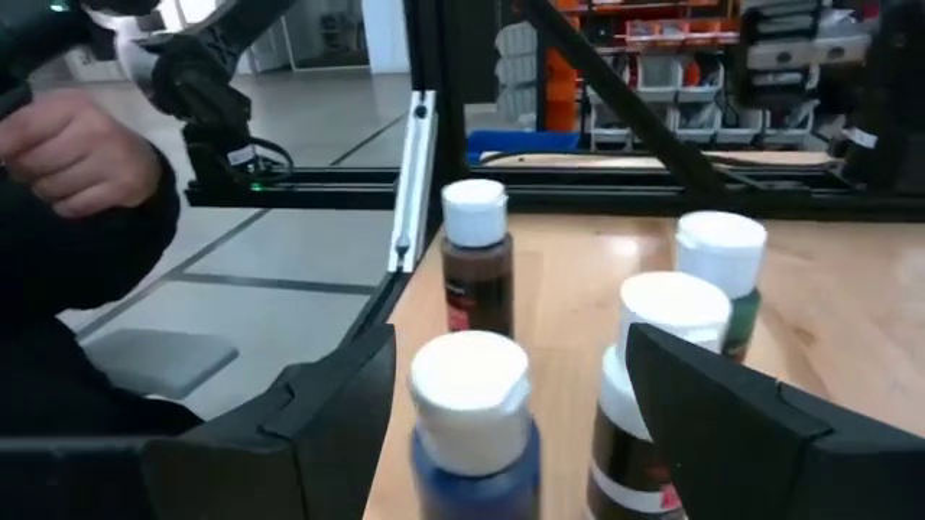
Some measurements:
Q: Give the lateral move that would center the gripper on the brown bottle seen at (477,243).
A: 0.2 inches left
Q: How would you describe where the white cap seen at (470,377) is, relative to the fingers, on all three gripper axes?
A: 0.4 inches left, 0.2 inches down, 0.3 inches back
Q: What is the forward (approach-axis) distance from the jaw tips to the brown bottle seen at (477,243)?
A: 3.8 inches
